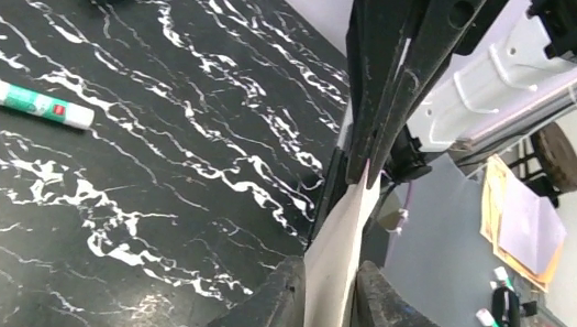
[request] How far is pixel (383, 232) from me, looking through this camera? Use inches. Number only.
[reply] 27.2
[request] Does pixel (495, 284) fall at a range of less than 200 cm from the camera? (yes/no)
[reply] Yes
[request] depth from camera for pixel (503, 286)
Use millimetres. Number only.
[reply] 800
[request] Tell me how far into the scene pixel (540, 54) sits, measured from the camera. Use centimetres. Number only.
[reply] 44.7
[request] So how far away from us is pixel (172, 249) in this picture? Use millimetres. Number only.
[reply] 474
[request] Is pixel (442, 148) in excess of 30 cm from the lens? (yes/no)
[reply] Yes
